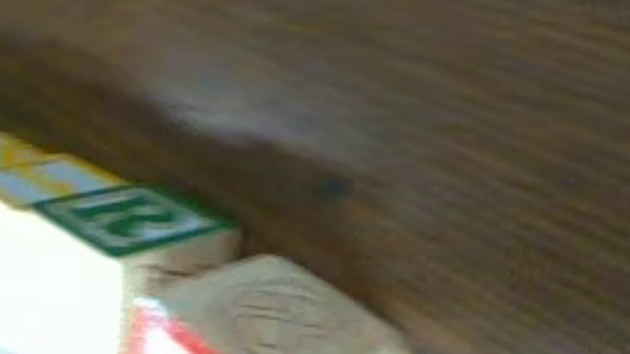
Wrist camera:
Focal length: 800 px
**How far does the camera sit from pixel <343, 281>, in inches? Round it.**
5 in

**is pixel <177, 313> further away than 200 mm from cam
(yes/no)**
no

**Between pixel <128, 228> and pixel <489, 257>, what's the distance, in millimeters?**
64 mm

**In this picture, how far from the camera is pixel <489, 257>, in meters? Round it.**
0.12 m

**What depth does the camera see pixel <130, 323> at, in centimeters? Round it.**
13 cm

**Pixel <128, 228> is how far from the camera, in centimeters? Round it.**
14 cm

